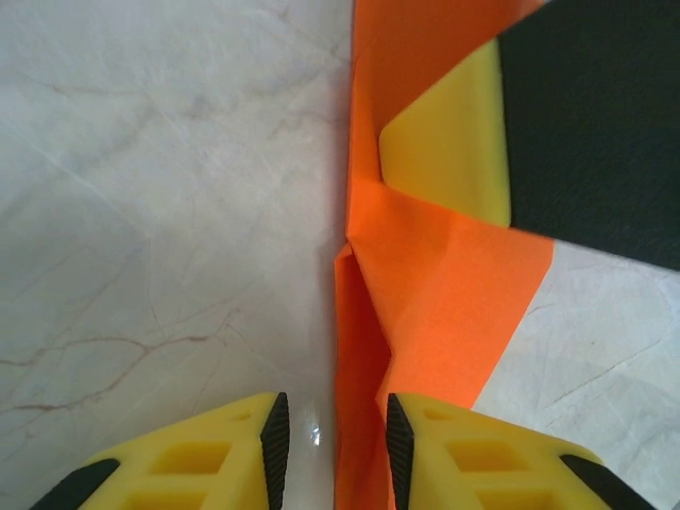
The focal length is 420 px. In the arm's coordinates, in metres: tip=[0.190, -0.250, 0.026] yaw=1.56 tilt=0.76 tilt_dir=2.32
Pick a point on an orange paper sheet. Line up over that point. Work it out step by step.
Orange paper sheet: pixel (436, 284)
Where the gripper would land: (311, 401)
Offset right in the picture ≈ 0.042 m
Offset up in the picture ≈ 0.028 m
Picture right, in the arm's axes = (cos(yaw), sin(yaw)) = (cos(1.56), sin(1.56)) = (0.011, 1.000)
Picture up, in the arm's axes = (-sin(yaw), cos(yaw)) = (-1.000, 0.011)
Move = offset right × picture right + offset up × picture up = 0.042 × (0.011, 1.000) + 0.028 × (-1.000, 0.011) = (-0.028, 0.042) m
Goal = tip + move = (0.190, -0.250) + (-0.028, 0.042) = (0.162, -0.208) m
Length of the move = √((-0.028)² + 0.042²) = 0.050 m
Lined up to begin with (within 0.02 m)? 0.050 ≥ 0.02, so no
